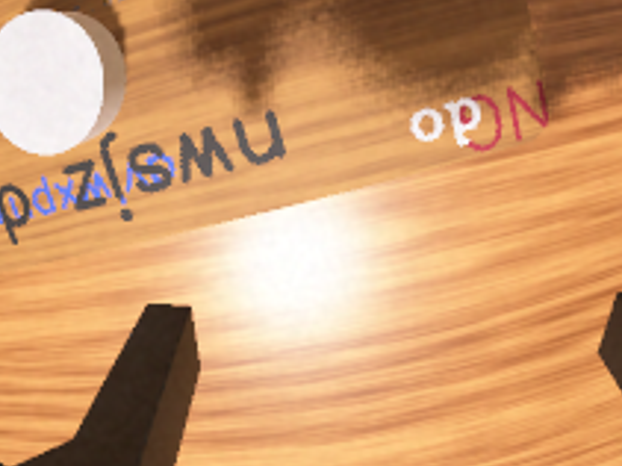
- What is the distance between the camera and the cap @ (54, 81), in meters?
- Around 0.14m
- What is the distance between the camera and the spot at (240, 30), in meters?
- Around 0.15m
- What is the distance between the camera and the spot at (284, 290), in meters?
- Around 0.18m
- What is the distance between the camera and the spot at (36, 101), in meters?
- Around 0.14m
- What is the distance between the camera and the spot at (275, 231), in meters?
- Around 0.18m
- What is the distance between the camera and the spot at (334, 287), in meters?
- Around 0.18m
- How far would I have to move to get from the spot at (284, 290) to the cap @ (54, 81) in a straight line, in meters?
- Around 0.10m
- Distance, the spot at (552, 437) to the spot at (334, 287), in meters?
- Around 0.12m
